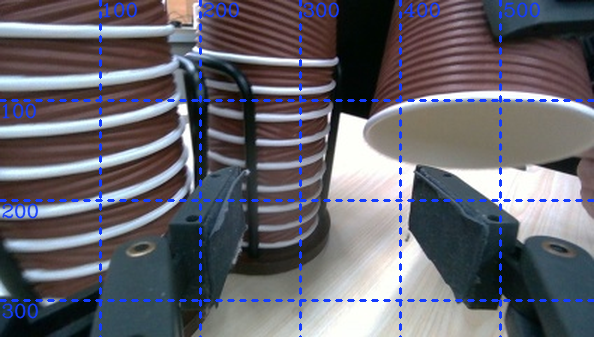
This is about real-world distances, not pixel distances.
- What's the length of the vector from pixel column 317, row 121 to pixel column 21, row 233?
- 0.142 m
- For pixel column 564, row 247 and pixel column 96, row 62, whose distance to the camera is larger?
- Pixel column 96, row 62
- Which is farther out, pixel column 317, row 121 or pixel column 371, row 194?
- Pixel column 371, row 194
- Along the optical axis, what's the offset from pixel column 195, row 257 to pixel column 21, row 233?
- 0.032 m
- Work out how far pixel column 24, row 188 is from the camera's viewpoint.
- 0.099 m
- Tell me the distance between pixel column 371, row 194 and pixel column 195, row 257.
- 0.252 m
